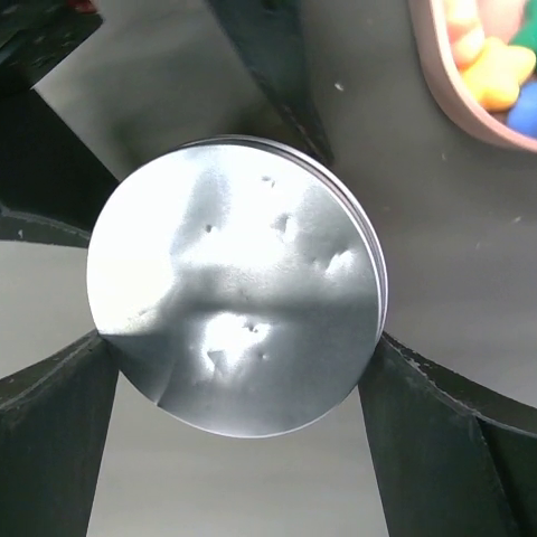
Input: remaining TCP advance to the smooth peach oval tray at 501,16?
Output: 2.6 inches
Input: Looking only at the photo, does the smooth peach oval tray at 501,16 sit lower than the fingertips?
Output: no
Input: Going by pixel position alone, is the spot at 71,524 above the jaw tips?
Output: no
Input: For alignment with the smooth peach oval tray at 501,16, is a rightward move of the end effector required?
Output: yes
